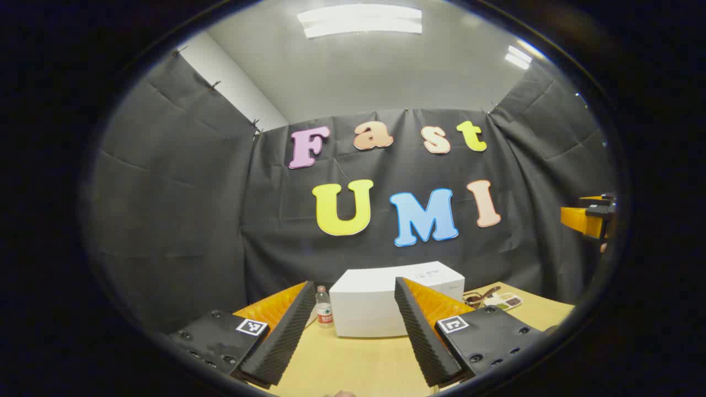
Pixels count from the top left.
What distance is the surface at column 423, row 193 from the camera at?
approx. 955 mm
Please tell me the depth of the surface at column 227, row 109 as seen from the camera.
approx. 881 mm
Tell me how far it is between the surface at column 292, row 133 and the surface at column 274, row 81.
approx. 1580 mm
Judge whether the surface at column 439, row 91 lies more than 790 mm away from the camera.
yes
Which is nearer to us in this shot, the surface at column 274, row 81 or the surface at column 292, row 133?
the surface at column 292, row 133
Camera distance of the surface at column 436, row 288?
approx. 433 mm
